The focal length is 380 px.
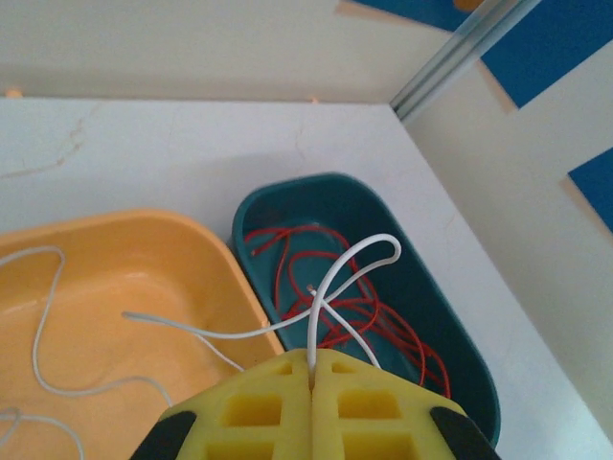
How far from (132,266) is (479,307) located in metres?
0.40

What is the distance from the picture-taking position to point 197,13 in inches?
11.92

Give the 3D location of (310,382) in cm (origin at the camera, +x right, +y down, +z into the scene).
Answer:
(0.1, 3.0, 7.4)

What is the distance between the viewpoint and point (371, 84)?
55.0 centimetres

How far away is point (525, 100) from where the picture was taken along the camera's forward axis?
523 mm

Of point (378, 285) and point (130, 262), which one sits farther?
point (378, 285)

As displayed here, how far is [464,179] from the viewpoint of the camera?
0.60 m

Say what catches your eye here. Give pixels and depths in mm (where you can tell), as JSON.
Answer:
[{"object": "teal tray", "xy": [315, 182], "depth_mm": 309}, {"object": "red cables", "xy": [375, 309]}, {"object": "white cable", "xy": [321, 298]}, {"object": "orange tray", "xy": [144, 267], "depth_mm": 249}]

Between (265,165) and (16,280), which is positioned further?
(265,165)

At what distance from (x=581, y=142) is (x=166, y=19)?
0.51 metres

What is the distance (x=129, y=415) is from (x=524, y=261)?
55.9 cm

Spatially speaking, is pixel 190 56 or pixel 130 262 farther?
pixel 190 56

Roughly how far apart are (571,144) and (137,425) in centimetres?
57.8

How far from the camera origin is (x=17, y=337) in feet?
0.67

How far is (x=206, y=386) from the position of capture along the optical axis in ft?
0.80

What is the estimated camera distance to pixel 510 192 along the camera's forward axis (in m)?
0.56

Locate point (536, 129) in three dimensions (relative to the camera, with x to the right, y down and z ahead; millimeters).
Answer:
(321, -139, 521)

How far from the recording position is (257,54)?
14.84 inches
